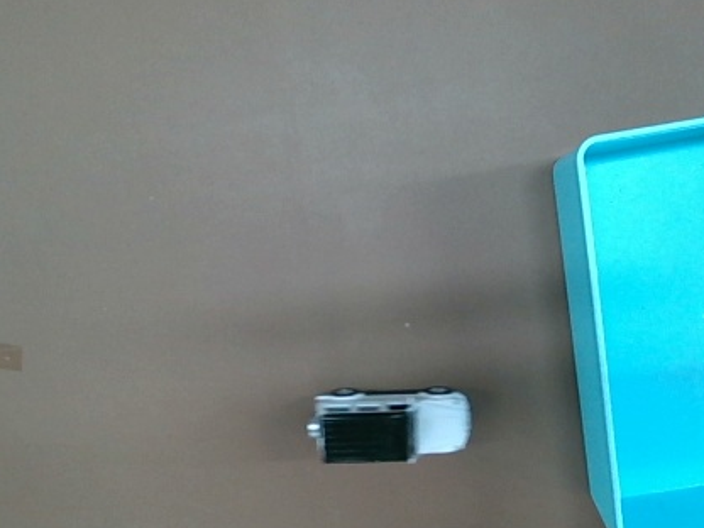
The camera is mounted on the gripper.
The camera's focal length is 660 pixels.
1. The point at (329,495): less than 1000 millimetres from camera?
Yep
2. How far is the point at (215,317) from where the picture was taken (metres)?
About 0.557 metres.
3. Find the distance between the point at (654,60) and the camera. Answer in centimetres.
It's about 52.3 centimetres away.
